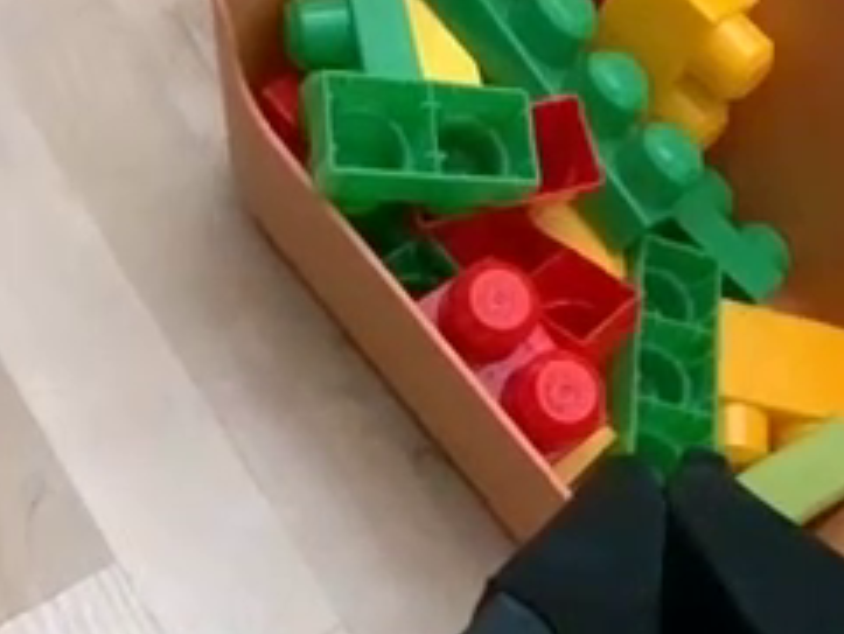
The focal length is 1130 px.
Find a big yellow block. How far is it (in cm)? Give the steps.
Location: (796, 362)
Edges: (789, 419), (797, 318)
Size in pixels = sqrt((797 - 789)**2 + (419 - 318)**2) = 101 px
True size ~ 3.8 cm
Distance from the camera = focal length * true size / size in pixels = 1130 * 3.8 / 101 = 42.5 cm
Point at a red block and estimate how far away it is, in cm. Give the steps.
Location: (562, 120)
Edges: (565, 96), (565, 201)
Size in pixels = 201 - 96 = 105 px
True size ~ 3.5 cm
Distance from the camera = focal length * true size / size in pixels = 1130 * 3.5 / 105 = 37.7 cm
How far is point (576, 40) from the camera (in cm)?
39.1
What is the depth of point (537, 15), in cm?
38.9
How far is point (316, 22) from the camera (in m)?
0.377
